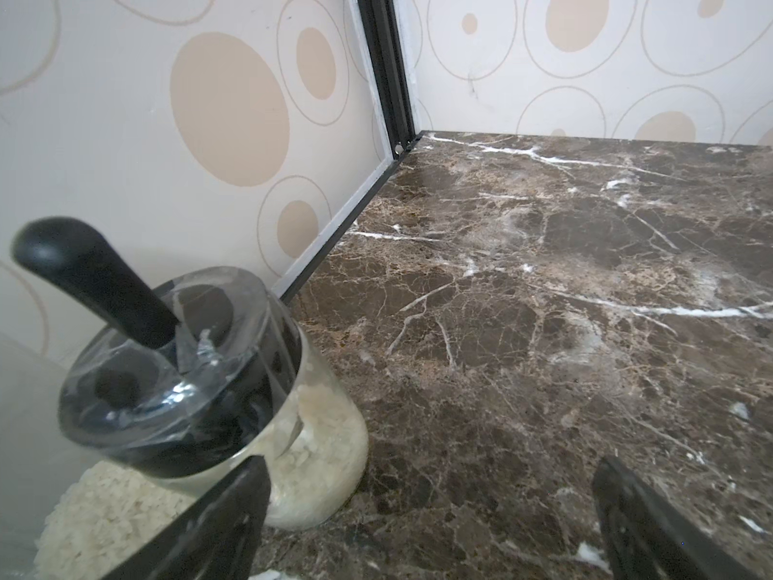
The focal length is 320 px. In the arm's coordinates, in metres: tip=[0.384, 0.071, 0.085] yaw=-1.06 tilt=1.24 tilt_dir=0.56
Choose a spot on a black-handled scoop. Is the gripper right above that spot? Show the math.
Black-handled scoop: at (93, 282)
Spot straight below the gripper: (454, 528)
Offset right in the picture: about -0.074 m
Offset up in the picture: about 0.025 m
Picture right, in the arm's axes = (cos(yaw), sin(yaw)) = (cos(-1.06), sin(-1.06)) = (0.489, -0.872)
Picture up, in the arm's axes = (-sin(yaw), cos(yaw)) = (0.872, 0.489)
Move = offset right * picture right + offset up * picture up = -0.074 * (0.489, -0.872) + 0.025 * (0.872, 0.489) = (-0.014, 0.077) m
Goal = tip + move = (0.384, 0.071) + (-0.014, 0.077) = (0.370, 0.148) m
Length of the move = sqrt((-0.014)^2 + 0.077^2) = 0.078 m
Lined up (within 0.02 m)? 0.078 >= 0.02, so no
